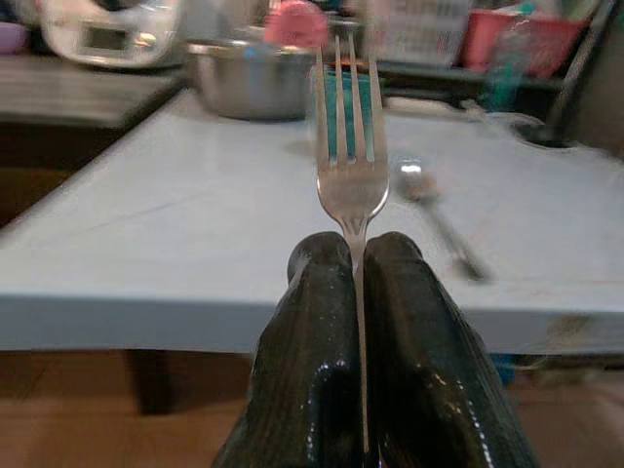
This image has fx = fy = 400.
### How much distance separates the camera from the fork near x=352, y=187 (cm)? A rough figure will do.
Its depth is about 12 cm.

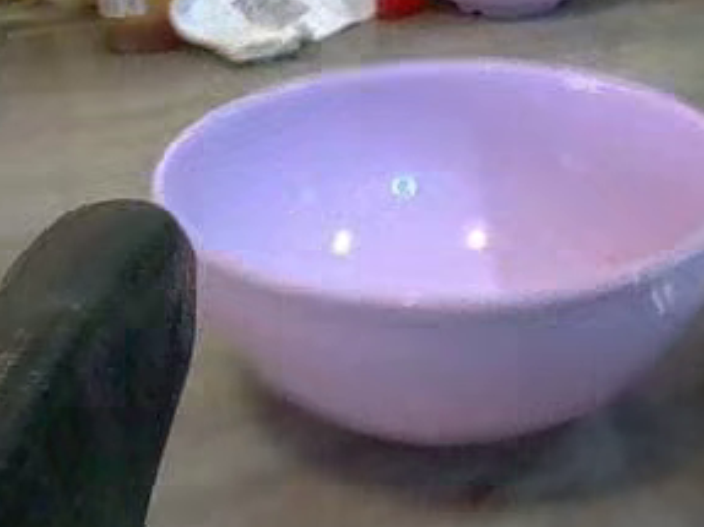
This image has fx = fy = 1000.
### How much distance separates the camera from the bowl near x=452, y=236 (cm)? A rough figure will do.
Its depth is about 29 cm.

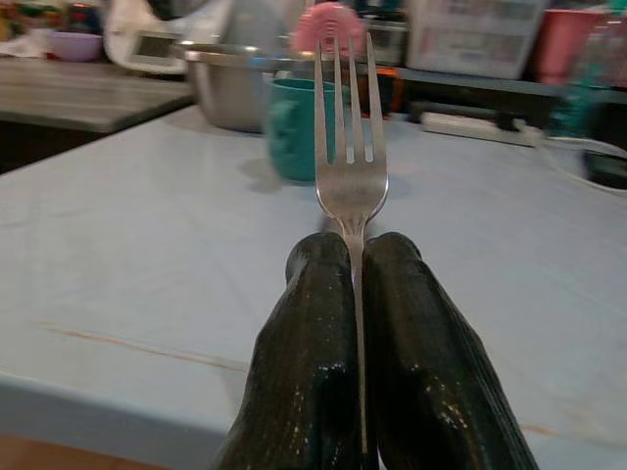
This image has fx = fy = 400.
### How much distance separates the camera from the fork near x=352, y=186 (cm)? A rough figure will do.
Its depth is about 12 cm.

